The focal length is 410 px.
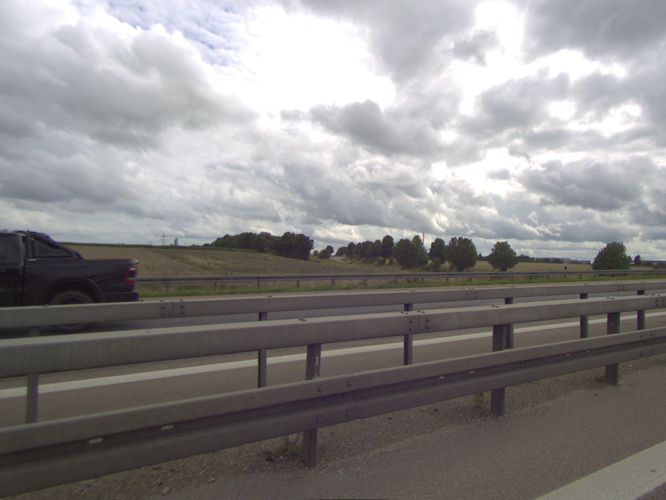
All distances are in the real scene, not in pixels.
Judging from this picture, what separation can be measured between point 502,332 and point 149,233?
7.64 metres

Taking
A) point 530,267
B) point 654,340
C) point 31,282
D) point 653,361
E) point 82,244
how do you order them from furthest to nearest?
point 530,267 > point 82,244 > point 31,282 > point 653,361 > point 654,340

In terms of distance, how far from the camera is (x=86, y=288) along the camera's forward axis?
8.41 meters

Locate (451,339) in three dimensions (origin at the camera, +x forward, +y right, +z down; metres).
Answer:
(6.98, 2.06, 1.49)

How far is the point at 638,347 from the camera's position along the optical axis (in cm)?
443

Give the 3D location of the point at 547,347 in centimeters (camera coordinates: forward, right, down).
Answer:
(650, 350, 152)

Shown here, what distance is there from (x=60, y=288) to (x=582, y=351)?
8.91 metres

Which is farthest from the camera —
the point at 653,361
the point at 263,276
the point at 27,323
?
the point at 263,276

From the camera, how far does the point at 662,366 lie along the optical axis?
534cm

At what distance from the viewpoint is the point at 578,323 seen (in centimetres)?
728

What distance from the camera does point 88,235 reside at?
28.6 feet

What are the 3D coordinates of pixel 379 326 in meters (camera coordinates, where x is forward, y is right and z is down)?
(3.17, 0.37, 0.57)

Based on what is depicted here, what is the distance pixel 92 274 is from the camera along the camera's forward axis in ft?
27.9

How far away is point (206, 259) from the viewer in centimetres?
972

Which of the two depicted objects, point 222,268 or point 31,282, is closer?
point 31,282

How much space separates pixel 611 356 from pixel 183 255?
8298mm

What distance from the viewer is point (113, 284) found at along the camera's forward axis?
340 inches

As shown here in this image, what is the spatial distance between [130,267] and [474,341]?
7062 mm

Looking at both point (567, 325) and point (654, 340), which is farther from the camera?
point (567, 325)

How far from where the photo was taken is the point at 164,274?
9.10 meters

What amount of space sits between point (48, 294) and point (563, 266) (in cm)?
3187

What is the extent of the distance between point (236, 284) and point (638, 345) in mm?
7953

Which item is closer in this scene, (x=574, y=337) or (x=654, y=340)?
(x=654, y=340)
